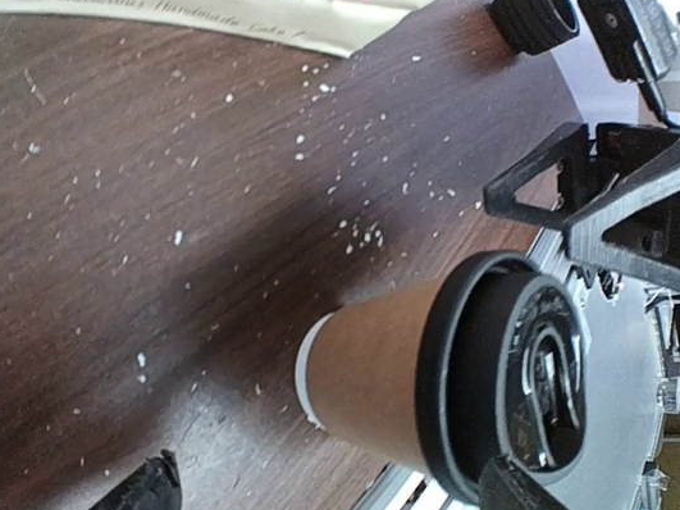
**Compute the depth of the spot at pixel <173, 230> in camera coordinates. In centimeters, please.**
16.4 cm

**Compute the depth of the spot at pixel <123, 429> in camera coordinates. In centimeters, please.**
13.7 cm

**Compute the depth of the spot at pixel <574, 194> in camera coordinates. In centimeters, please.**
21.4 cm

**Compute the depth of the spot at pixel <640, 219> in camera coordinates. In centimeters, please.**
17.8 cm

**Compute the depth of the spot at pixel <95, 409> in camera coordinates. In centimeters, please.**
13.2 cm

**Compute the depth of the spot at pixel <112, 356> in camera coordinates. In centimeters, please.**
14.0 cm

